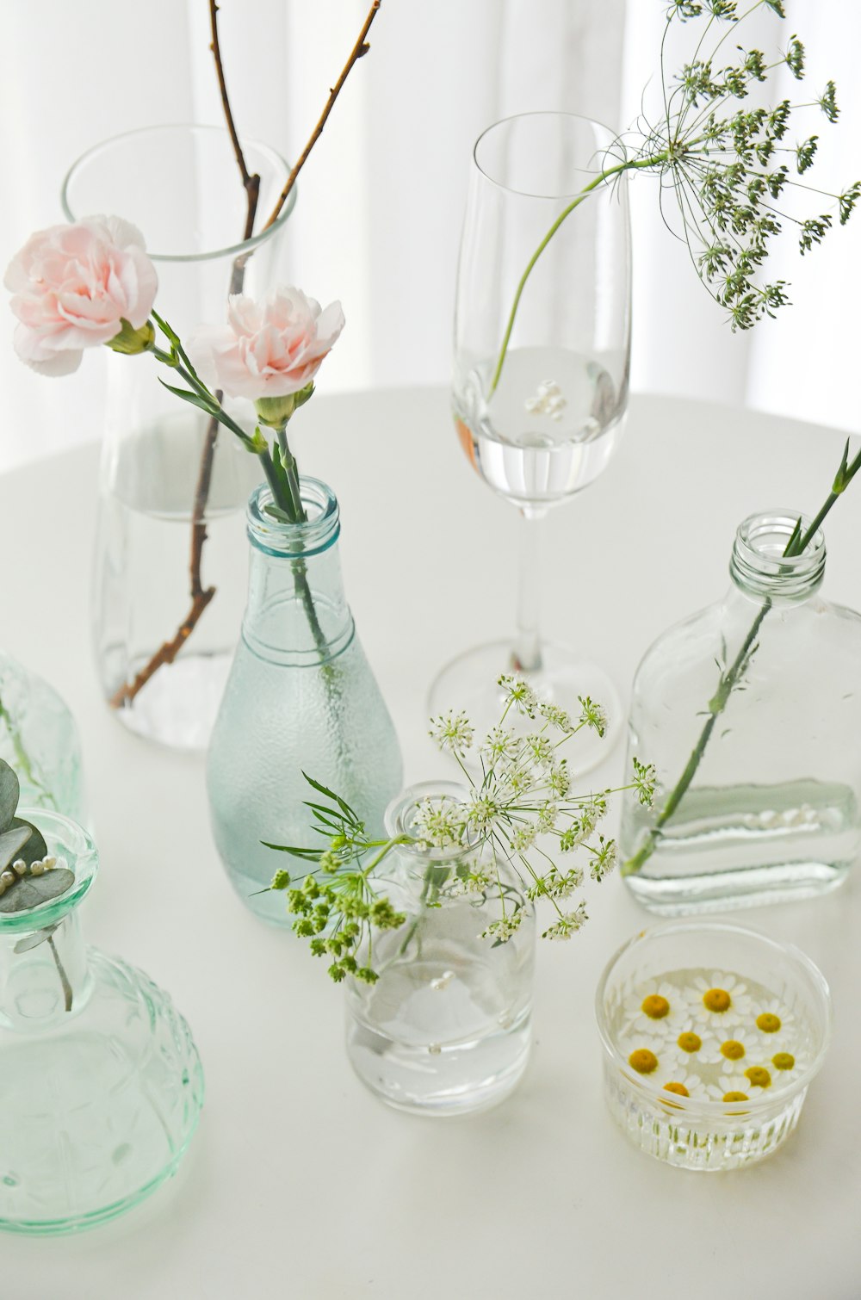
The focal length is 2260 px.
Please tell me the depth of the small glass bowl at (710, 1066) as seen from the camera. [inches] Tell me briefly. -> 25.2 inches.
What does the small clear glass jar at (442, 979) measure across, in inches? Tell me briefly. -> Approximately 2.0 inches.
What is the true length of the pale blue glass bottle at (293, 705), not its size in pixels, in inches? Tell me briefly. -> 5.1 inches.
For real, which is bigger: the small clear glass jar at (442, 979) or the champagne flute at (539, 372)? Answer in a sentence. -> It's the champagne flute.
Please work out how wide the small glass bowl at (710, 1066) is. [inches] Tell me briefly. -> Around 2.5 inches, I'd say.
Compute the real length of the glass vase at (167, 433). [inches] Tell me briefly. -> Estimated 8.0 inches.
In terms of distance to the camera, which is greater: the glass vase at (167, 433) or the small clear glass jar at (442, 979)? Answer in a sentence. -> I think the glass vase.
